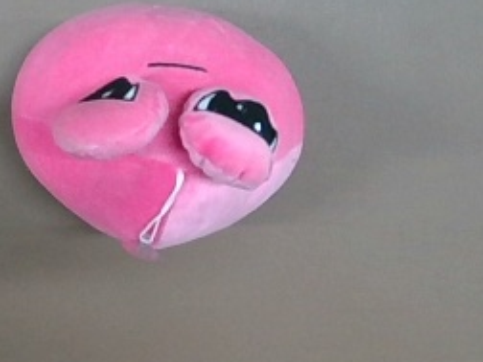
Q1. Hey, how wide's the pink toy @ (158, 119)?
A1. Probably around 16.2 centimeters.

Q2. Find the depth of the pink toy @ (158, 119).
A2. It's about 37.2 centimeters away.

